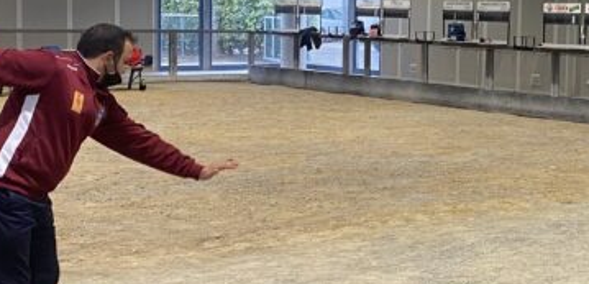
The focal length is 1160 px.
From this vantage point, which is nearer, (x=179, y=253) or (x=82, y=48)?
(x=82, y=48)

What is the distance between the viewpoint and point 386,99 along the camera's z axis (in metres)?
21.2

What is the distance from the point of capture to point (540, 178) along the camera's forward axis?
1131cm

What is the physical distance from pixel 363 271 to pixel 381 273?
0.12 m

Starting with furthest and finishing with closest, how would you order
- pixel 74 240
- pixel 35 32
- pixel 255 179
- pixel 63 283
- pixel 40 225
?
pixel 35 32
pixel 255 179
pixel 74 240
pixel 63 283
pixel 40 225

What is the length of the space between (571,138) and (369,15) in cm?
876

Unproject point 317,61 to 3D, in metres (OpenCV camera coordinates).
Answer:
(0.48, -1.66, 23.99)

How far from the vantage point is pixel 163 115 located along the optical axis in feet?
56.7

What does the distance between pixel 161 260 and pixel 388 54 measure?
14602 mm

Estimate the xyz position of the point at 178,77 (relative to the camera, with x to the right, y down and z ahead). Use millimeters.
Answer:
(-2470, -1357, 24793)

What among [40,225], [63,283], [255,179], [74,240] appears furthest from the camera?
[255,179]

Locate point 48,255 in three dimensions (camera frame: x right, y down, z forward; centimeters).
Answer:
(-98, 45, 465)

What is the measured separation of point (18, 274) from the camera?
445 centimetres

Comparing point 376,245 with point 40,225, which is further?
point 376,245

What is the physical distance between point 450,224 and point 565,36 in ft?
40.2

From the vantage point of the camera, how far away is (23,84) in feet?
14.2

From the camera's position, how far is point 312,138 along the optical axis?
14614mm

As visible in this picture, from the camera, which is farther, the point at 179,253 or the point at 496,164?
the point at 496,164

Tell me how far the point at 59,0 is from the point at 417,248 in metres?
17.5

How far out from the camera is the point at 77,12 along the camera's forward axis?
24376mm

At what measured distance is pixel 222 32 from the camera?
25.5 metres

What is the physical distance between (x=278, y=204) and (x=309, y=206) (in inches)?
10.8

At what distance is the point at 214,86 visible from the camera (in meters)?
23.5
